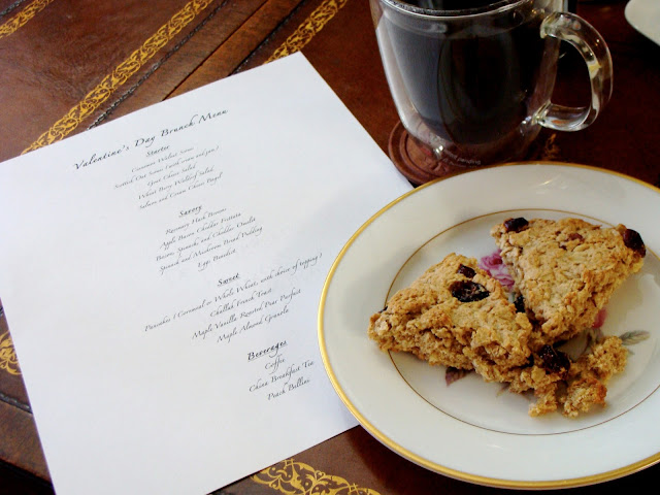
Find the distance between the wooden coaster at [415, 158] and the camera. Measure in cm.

60.3 cm

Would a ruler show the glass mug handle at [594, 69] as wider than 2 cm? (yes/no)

yes

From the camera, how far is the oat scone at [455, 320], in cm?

48.6 cm

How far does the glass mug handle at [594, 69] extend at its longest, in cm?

5.9 cm

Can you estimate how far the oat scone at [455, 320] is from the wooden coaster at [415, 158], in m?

0.149 m

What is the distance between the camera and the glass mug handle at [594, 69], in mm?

513 mm

